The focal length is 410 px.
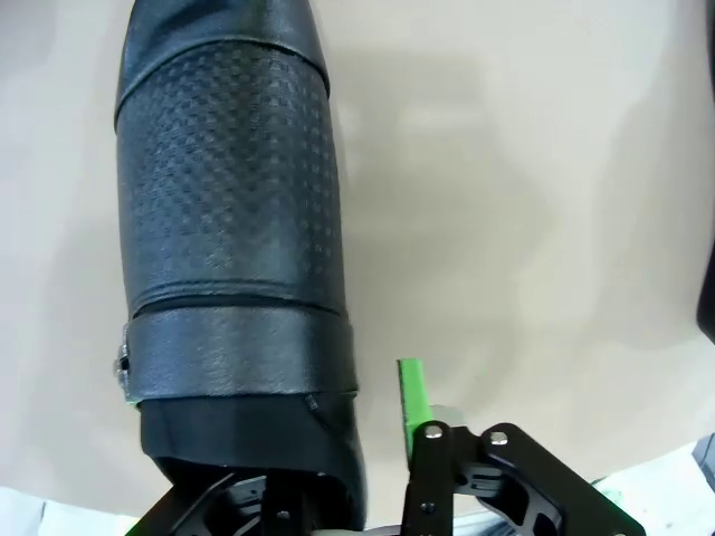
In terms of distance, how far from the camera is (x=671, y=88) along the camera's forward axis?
151 mm

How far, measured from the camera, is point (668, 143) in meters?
0.16

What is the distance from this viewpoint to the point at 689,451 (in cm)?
40.4

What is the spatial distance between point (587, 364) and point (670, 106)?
0.508ft

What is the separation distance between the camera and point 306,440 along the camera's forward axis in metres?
0.10

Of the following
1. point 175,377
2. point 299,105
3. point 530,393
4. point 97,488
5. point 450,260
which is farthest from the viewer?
point 97,488

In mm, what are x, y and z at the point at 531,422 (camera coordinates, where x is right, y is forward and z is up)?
(105, 224, -91)

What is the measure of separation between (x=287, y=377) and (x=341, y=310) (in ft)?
0.09

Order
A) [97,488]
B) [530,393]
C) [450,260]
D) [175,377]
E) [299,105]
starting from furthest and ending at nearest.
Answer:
[97,488]
[530,393]
[450,260]
[299,105]
[175,377]

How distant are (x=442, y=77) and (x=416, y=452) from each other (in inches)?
5.45

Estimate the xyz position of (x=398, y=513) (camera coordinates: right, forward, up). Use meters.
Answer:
(0.026, 0.251, -0.168)

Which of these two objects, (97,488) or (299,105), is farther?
(97,488)

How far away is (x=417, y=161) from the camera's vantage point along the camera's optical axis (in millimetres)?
163

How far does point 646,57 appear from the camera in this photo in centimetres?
14.5

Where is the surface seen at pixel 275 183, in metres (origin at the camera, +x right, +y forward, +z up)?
(-0.023, 0.106, 0.025)

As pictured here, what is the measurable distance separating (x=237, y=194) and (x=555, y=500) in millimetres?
110

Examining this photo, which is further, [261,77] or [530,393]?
[530,393]

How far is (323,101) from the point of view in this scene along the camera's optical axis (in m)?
0.12

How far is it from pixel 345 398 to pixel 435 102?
0.12 meters

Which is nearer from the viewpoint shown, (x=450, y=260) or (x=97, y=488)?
(x=450, y=260)

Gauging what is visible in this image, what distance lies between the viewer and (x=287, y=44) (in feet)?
0.36

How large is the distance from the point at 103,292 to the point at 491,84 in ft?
0.68

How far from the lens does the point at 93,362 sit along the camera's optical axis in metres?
0.19
